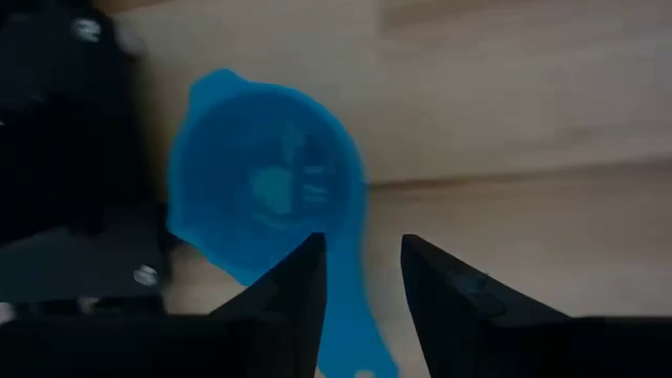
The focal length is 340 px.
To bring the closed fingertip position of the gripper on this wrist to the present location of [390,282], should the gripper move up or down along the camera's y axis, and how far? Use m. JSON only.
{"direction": "down", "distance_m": 0.025}

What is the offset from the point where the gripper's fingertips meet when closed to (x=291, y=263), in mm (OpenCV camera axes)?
(-21, -2, -29)

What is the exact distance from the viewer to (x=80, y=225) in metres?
0.15

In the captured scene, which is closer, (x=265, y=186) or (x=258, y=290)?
(x=258, y=290)

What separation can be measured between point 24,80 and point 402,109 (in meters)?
0.16

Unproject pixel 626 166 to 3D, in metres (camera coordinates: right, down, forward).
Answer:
(0.120, -0.011, 0.139)

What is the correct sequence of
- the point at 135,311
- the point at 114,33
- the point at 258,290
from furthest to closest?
the point at 135,311, the point at 114,33, the point at 258,290

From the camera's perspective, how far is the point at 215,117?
12.5 centimetres

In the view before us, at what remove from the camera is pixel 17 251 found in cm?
14.6

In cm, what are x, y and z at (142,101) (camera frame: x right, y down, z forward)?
(-9.8, -4.6, 16.9)

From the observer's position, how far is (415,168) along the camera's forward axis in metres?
0.15

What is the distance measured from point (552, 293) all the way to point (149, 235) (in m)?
0.19

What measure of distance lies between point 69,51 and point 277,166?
9.9cm

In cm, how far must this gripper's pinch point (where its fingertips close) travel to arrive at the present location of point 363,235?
5.6

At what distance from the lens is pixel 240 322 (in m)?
0.04

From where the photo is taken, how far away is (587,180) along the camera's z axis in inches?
5.63

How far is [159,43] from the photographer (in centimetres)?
16.2

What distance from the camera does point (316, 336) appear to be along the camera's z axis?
86 millimetres

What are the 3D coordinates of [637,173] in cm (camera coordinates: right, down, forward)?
(12.4, -0.8, 13.9)

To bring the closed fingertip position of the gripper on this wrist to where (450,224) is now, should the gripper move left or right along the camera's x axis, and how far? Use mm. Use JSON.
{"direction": "right", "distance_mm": 42}

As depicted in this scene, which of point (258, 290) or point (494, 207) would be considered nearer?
point (258, 290)

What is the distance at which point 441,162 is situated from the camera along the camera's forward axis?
5.96 inches

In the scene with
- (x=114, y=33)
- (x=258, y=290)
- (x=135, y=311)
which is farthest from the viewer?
(x=135, y=311)

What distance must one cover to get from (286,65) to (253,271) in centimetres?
9.1

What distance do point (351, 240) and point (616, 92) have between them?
0.399 feet

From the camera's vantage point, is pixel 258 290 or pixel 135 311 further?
pixel 135 311
